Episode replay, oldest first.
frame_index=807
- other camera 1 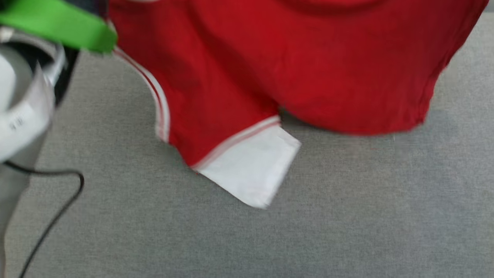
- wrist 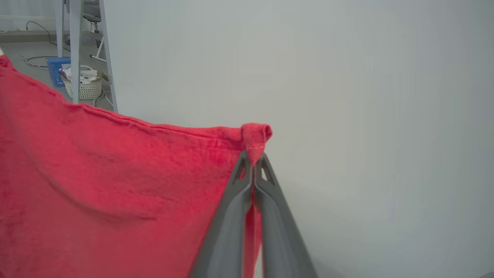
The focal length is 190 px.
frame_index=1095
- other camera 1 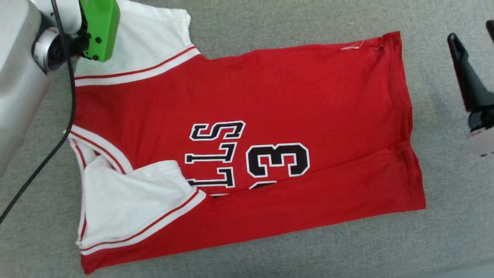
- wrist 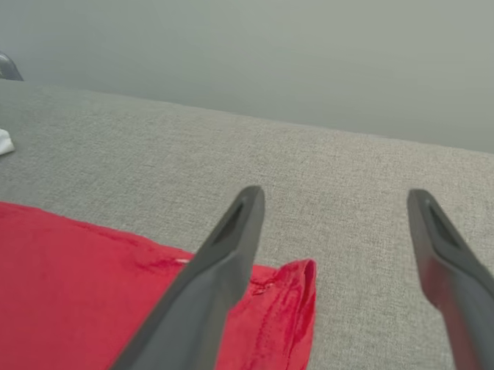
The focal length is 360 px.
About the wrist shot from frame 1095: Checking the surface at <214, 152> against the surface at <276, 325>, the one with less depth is the surface at <276, 325>.
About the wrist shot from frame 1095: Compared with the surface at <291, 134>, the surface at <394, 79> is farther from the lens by 104 millimeters.
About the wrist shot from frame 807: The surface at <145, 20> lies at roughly 509 millimeters from the camera.
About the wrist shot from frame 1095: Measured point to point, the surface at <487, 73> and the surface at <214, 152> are 342 millimeters apart.
